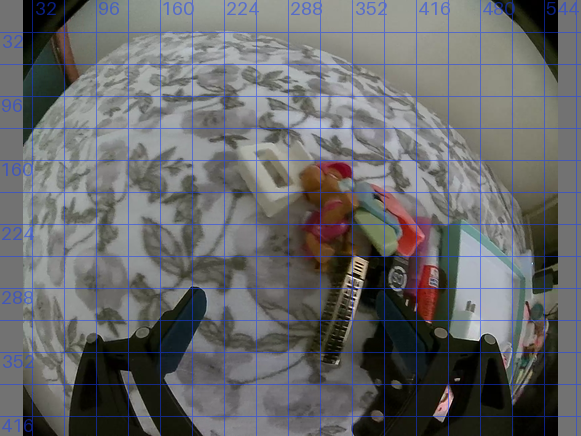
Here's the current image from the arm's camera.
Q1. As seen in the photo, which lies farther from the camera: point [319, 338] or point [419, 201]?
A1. Point [419, 201] is further.

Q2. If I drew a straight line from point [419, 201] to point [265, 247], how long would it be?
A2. Roughly 0.17 metres.

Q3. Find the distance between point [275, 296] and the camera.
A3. The camera is 0.14 metres from point [275, 296].

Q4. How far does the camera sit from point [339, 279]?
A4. Estimated at 0.15 metres.

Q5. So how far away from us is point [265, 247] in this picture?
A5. It's about 0.15 metres away.

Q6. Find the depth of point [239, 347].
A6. Approximately 0.13 metres.

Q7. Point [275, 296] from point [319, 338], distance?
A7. About 0.04 metres, straight-line.

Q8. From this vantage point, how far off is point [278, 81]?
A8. 0.22 metres.

